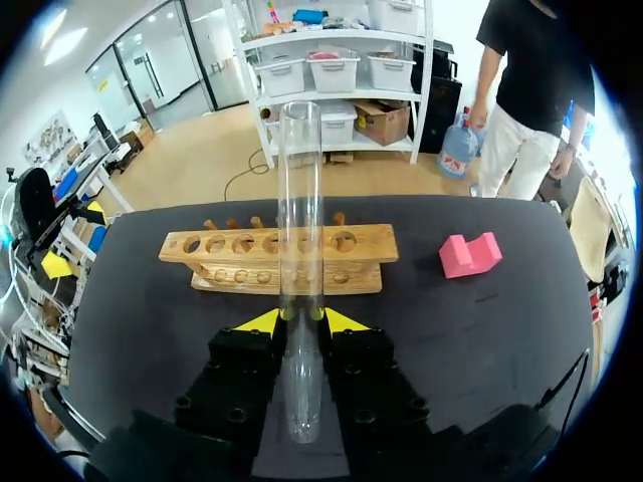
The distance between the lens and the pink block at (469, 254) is 8.0 inches.
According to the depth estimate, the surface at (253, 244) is 7.8 inches from the camera.
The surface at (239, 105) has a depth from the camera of 107.4 inches.
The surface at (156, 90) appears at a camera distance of 106.8 inches.
